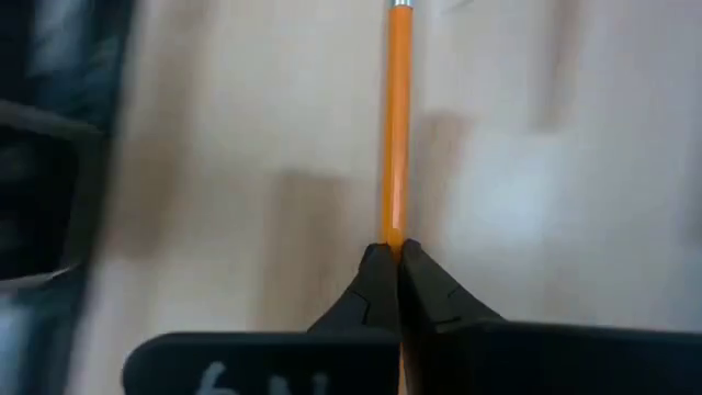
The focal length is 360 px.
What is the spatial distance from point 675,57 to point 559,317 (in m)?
0.092

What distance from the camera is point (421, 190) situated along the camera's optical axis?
112mm

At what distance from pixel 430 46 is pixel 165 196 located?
94 mm

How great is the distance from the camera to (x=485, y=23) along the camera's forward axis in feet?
0.369

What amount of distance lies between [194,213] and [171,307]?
0.030m

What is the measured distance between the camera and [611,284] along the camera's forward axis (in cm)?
11.5

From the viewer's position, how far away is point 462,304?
0.068m

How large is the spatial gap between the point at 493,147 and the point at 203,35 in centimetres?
9.6

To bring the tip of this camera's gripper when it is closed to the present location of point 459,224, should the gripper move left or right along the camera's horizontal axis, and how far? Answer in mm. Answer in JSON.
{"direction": "right", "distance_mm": 22}

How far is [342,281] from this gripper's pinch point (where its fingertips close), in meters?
0.016

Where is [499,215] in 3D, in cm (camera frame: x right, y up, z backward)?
(4.6, -0.5, -11.4)

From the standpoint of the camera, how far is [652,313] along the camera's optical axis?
115mm

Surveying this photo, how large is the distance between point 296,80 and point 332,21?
0.022 meters

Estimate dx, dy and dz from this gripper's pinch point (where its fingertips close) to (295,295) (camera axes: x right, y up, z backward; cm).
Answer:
(-2.9, -1.1, -0.2)

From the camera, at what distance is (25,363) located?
107 millimetres

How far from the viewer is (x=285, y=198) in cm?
11.0

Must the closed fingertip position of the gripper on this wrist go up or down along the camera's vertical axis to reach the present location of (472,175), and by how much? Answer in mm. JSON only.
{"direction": "up", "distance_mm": 27}

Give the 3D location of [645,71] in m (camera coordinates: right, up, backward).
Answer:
(0.094, 0.042, -0.115)

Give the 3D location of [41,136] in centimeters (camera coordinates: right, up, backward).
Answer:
(-9.2, 1.9, -10.4)

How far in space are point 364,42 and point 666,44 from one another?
0.098m

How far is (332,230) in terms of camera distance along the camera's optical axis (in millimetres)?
111

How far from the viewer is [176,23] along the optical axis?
108 millimetres
